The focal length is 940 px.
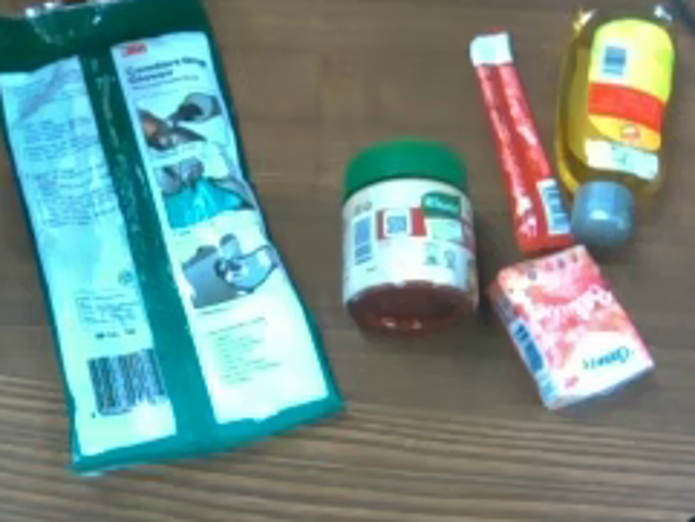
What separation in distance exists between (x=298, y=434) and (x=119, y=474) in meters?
0.094

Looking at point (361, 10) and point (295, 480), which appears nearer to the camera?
point (295, 480)

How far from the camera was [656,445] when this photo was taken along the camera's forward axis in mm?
522

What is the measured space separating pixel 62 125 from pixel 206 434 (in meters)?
0.199

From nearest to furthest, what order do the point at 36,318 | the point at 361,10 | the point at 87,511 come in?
the point at 87,511, the point at 36,318, the point at 361,10

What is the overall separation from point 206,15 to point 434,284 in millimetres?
249

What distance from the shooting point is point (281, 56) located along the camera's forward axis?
0.590 metres

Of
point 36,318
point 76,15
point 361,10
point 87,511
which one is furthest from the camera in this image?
point 361,10

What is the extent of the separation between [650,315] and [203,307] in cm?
25.0

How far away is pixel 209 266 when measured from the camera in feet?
1.628

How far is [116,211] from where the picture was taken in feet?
1.646

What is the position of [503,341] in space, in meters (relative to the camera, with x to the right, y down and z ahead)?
(0.081, 0.044, 0.530)

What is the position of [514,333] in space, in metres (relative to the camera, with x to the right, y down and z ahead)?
(0.084, 0.038, 0.513)

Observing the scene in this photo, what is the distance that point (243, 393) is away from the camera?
472mm

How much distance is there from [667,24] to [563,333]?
258 millimetres

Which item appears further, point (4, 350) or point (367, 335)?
point (367, 335)

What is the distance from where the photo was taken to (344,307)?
0.521 metres

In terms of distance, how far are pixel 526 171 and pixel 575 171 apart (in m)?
0.026

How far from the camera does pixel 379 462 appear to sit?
488mm

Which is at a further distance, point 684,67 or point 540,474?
point 684,67

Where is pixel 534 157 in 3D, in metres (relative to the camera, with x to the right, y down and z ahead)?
(0.106, -0.061, 0.574)

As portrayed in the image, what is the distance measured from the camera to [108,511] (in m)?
0.449

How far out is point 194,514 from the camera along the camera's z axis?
1.498ft
